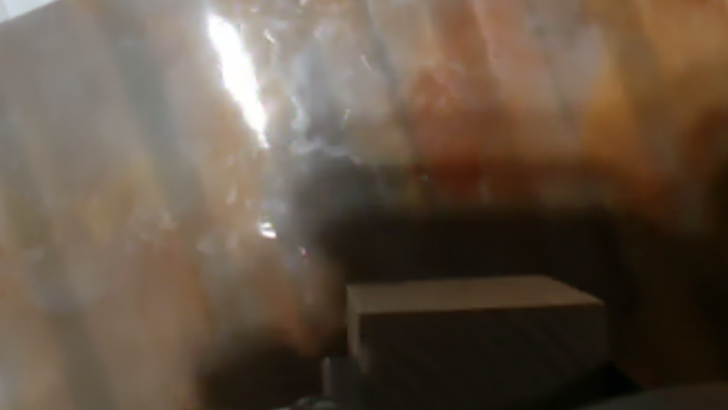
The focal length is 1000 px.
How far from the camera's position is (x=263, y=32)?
0.29 meters

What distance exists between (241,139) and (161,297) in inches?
2.06

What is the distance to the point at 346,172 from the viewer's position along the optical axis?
29.6 cm

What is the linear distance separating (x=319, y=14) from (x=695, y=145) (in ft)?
0.38

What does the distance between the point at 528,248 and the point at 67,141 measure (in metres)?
0.14

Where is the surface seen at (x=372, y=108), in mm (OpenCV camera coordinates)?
(3, -28, 295)

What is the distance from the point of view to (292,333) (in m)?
0.30

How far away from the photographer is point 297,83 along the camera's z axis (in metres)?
0.29

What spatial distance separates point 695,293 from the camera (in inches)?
11.99

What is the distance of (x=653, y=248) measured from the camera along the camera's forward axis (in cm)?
30.3

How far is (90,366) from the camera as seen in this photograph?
0.975 ft

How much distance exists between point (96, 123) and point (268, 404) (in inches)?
3.82

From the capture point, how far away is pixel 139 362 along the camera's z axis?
29.8cm

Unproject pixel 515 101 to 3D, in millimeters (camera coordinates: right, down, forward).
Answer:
(44, -30, 297)

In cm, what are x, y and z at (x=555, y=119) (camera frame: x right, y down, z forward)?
(5.6, -2.5, 29.8)

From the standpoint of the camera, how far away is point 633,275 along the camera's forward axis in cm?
30.3

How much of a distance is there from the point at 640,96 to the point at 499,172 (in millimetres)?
46

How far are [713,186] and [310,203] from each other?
0.12m
